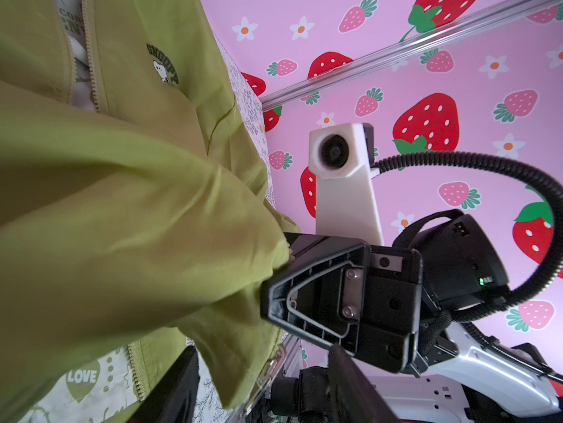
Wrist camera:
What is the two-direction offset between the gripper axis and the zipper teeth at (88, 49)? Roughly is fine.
It's 0.16 m to the left and 0.12 m up in the gripper's frame.
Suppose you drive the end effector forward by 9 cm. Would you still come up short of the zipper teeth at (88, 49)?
yep
